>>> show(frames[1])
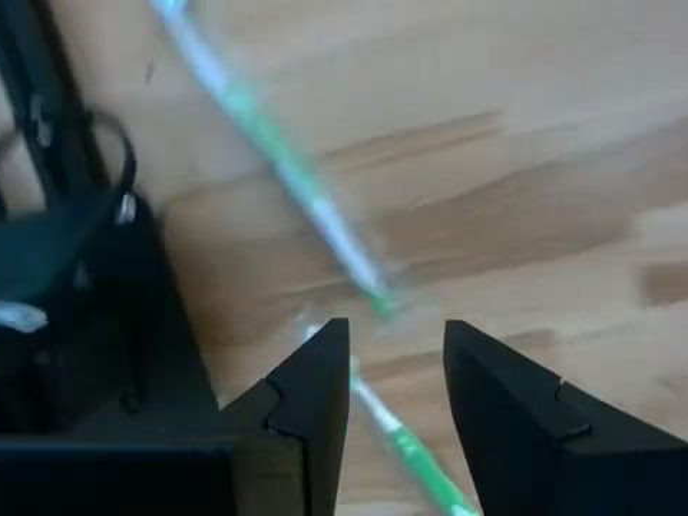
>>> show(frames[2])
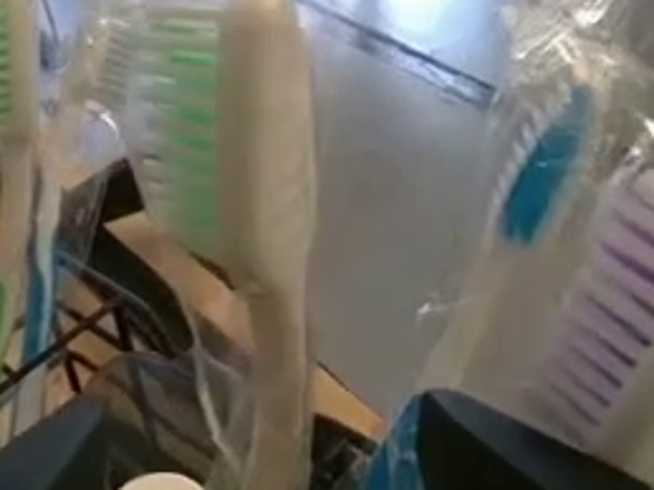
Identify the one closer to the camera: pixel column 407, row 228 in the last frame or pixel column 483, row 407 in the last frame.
Pixel column 483, row 407 in the last frame.
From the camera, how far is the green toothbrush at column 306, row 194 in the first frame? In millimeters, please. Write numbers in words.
Two hundred seven millimetres.
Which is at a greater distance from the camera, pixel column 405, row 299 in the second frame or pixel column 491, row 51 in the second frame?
Pixel column 491, row 51 in the second frame.
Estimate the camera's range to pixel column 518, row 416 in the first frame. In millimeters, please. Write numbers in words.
Sixty-seven millimetres.
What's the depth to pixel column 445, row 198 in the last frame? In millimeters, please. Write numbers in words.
One thousand seven hundred seventy-four millimetres.
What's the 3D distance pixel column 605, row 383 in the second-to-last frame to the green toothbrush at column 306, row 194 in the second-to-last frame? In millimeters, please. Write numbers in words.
One hundred sixty-seven millimetres.
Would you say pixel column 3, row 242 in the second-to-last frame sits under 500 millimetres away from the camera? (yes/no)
Yes.
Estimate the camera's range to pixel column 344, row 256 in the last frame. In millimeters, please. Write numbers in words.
One thousand six hundred fifty-nine millimetres.
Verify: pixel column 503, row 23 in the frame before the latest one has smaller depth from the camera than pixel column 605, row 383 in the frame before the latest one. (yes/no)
Yes.
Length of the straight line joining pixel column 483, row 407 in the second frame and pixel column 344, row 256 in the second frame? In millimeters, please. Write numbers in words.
One thousand five hundred fifty-eight millimetres.
